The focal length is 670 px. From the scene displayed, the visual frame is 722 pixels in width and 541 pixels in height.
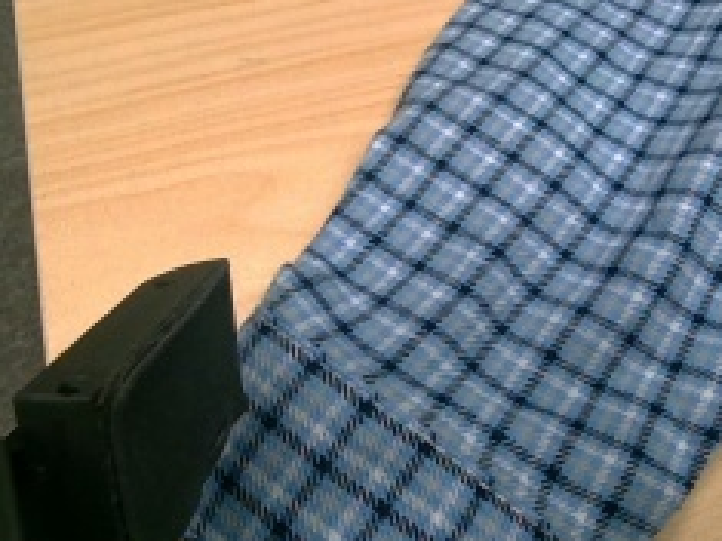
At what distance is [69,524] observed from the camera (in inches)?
2.70

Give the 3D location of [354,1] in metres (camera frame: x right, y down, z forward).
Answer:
(-0.001, -0.071, 0.177)

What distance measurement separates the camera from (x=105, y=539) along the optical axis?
0.224 ft

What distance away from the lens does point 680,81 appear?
0.488 feet

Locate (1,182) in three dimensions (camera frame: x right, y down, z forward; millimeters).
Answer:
(-469, -116, 921)

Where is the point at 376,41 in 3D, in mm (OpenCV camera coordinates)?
(4, -58, 169)

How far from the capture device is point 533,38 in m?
0.157

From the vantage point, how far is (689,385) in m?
0.116

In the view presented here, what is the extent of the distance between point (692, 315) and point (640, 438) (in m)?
0.029

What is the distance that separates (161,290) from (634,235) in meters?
0.090

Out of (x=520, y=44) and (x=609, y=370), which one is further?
(x=520, y=44)

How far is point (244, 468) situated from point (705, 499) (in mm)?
78

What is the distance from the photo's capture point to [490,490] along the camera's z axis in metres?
0.102

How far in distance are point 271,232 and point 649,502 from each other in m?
0.088

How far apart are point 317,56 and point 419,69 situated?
0.089ft

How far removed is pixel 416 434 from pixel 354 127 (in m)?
0.078

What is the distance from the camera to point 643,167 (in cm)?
13.9

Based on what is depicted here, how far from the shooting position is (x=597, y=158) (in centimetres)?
14.0

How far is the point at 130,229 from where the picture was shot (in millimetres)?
144

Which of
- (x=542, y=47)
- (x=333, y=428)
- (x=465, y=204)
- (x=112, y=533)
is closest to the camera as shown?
(x=112, y=533)

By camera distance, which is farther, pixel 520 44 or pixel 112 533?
pixel 520 44

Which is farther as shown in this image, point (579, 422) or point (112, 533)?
point (579, 422)

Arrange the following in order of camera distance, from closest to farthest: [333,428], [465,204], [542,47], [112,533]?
[112,533] < [333,428] < [465,204] < [542,47]
